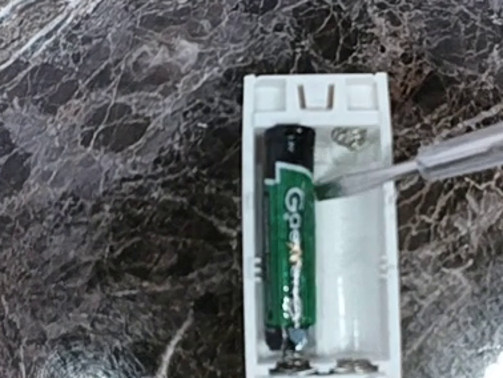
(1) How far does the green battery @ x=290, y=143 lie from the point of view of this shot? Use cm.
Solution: Close to 8.6 cm.
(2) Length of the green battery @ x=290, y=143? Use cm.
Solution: Estimated 4.2 cm.
